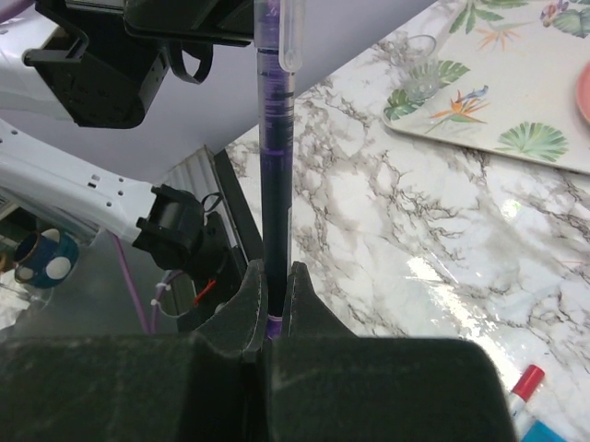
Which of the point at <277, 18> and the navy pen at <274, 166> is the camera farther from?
navy pen at <274, 166>
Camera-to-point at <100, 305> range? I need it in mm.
609
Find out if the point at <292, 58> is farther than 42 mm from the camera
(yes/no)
Yes
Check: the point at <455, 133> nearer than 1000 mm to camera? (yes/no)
Yes
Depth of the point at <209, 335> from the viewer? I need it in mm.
75
